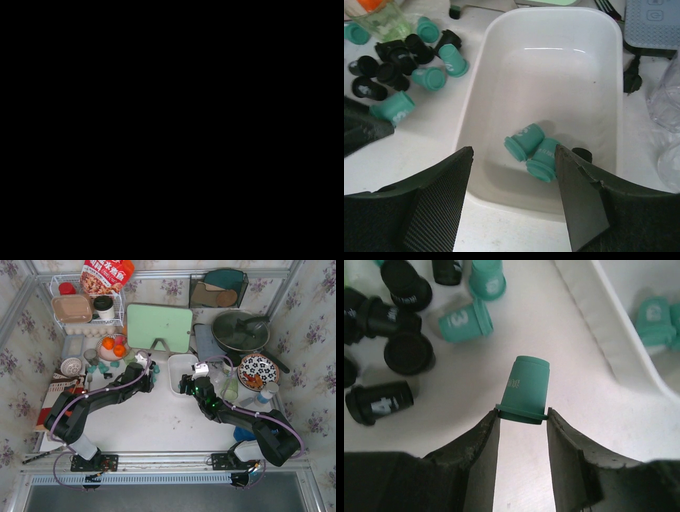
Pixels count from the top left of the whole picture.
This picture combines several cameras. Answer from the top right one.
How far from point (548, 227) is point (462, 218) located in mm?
101

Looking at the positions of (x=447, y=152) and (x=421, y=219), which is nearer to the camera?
(x=421, y=219)

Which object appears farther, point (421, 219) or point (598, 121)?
point (598, 121)

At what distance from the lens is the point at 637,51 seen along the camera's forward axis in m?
0.250

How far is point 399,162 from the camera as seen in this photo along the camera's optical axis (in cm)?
28.7

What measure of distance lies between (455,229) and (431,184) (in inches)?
1.78

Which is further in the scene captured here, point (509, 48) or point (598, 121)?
point (509, 48)

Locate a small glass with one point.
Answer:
(381, 18)

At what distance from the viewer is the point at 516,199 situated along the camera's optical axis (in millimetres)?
231

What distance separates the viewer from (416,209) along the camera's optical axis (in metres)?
0.070

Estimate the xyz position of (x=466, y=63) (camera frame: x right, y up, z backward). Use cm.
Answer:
(-7.4, 9.9, -32.0)

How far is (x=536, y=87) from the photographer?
29.0cm

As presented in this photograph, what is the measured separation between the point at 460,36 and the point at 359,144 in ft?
0.790

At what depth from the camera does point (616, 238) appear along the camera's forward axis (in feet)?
0.211

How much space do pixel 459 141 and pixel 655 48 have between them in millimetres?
243

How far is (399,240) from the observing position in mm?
64

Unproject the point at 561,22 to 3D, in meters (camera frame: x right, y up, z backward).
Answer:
(0.062, 0.137, -0.268)

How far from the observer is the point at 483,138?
26.7 cm
